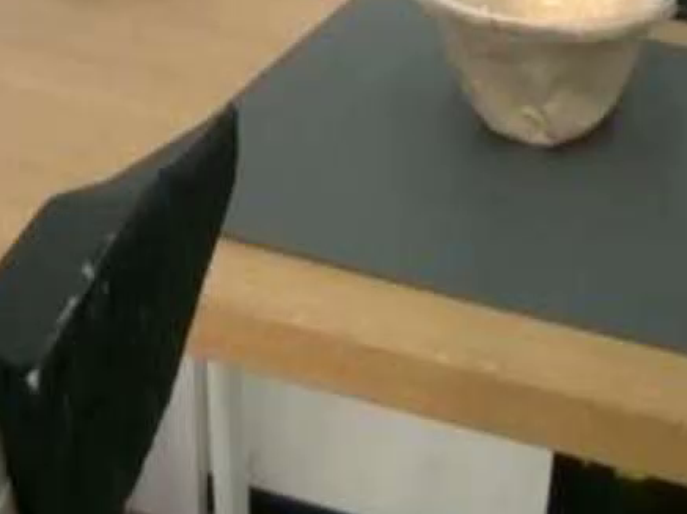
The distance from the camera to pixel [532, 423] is 30.0 cm.
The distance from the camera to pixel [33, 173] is 41.4 cm.
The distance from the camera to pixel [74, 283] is 9.3 cm.
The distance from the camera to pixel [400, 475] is 125.8 cm.
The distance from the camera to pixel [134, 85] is 49.8 cm.
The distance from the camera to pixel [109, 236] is 9.9 cm.
